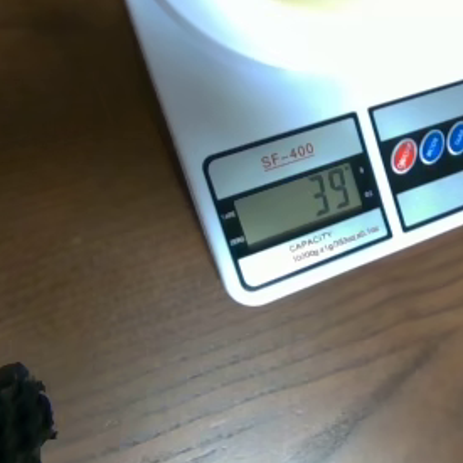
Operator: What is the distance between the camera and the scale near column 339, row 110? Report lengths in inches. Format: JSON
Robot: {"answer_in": 8.9}
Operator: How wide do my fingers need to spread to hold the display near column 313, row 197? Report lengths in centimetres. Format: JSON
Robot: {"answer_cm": 1.8}
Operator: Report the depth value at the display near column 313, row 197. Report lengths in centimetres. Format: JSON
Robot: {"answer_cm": 22.3}
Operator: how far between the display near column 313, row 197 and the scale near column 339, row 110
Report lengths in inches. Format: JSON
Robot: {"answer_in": 1.5}
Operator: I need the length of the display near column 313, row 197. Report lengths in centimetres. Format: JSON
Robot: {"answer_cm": 5.1}
